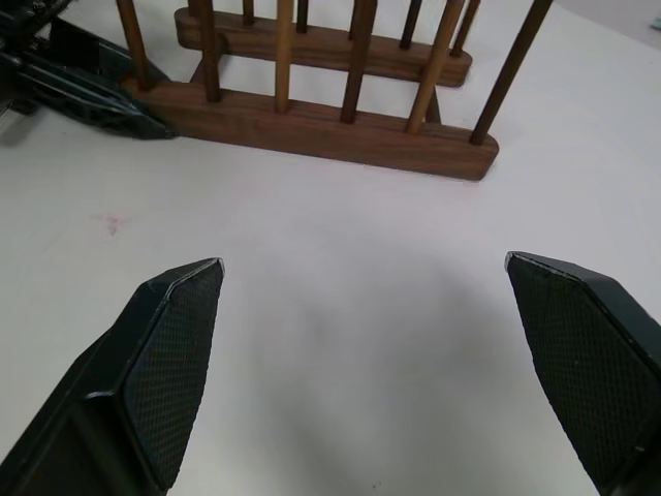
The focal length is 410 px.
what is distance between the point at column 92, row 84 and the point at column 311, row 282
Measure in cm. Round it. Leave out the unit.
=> 15
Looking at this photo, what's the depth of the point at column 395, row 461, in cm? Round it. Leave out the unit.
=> 14
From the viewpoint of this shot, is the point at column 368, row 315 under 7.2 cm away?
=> no
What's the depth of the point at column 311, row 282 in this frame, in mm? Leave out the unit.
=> 180
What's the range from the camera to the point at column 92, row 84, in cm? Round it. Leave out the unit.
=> 21
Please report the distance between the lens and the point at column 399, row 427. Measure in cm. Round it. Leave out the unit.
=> 15
